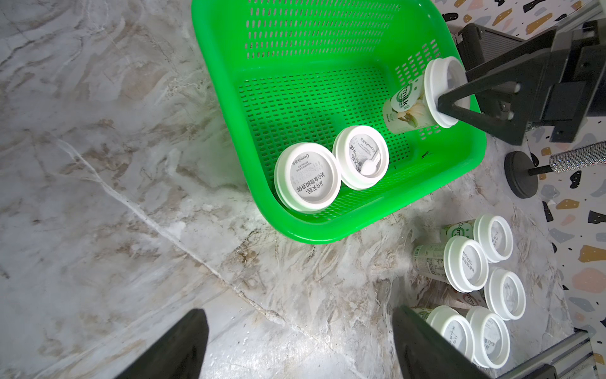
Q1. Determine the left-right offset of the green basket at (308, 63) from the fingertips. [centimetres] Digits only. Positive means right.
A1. +1.4

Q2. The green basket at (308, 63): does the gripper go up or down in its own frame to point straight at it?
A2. up

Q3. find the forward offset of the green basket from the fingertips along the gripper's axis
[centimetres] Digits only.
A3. 31.7

